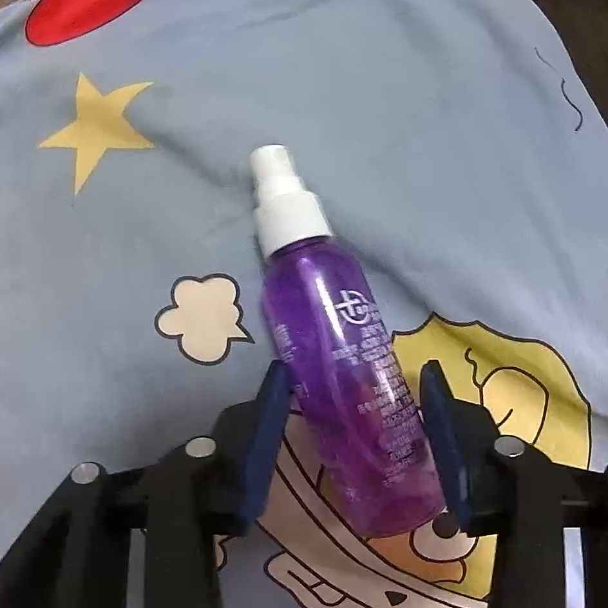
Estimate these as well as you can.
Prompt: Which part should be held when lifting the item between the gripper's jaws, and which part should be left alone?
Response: Hold the body, not the top

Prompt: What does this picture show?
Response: A purple spray bottle with a white top lies on light blue fabric printed with cartoon designs, between the two dark jaws of a gripper.

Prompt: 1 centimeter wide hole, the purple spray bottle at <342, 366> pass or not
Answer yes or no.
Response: No.

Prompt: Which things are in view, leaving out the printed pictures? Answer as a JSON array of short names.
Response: ["purple spray bottle", "blue printed fabric", "black gripper jaws"]

